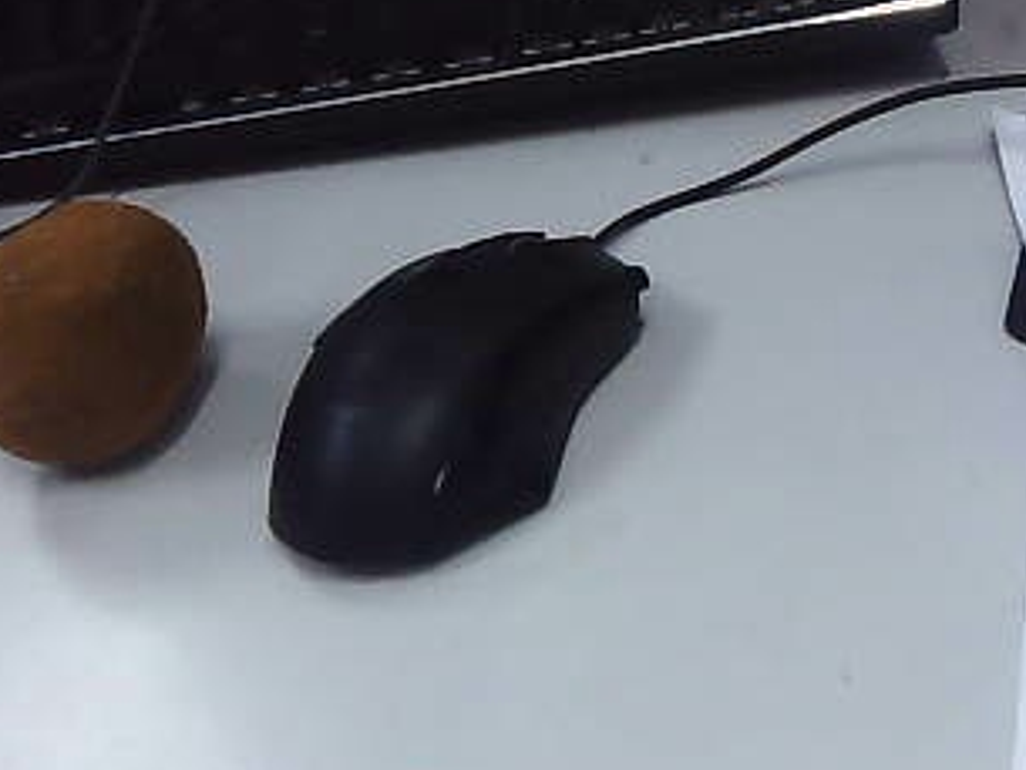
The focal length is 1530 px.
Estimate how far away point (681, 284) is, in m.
0.418
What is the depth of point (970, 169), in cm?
44.7
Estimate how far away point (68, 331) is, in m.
0.354
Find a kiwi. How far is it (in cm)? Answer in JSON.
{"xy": [79, 331], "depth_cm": 35.5}
